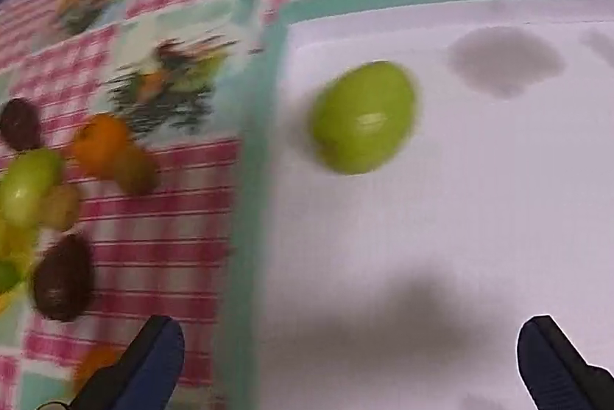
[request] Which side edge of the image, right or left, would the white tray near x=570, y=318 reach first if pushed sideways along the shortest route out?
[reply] Right.
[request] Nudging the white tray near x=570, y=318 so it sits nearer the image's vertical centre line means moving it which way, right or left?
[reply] Left.
